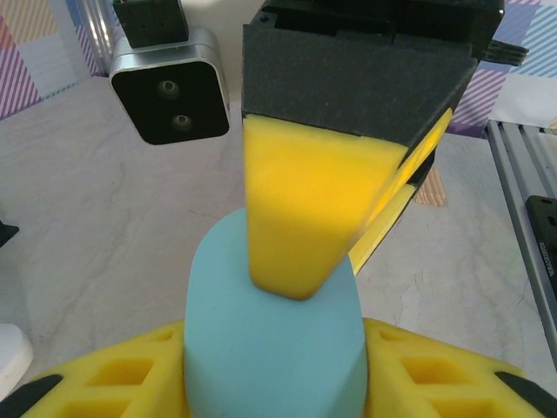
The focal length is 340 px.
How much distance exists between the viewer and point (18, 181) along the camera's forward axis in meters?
0.400

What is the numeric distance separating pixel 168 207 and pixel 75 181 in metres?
0.129

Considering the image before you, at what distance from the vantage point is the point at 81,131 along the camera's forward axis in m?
0.495

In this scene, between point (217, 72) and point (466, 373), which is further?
point (217, 72)

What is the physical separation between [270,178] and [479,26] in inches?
2.67

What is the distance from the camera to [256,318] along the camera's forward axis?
73mm

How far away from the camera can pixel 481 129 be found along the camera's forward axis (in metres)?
0.565

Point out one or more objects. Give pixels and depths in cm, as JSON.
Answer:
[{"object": "case", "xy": [274, 340], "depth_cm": 7.1}]

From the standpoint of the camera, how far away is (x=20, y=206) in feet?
1.201

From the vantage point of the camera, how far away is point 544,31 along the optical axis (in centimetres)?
46.7

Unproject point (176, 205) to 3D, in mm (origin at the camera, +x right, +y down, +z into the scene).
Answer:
(-106, -5, 373)

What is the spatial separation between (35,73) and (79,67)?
0.322 feet

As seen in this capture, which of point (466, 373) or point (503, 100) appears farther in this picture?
point (503, 100)

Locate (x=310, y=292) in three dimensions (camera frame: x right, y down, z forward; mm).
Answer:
(8, 18, 73)

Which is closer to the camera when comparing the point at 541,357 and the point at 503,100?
the point at 541,357

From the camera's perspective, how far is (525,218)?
37.1 cm

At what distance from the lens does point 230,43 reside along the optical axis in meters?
0.134

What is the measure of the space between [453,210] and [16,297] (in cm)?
43.0
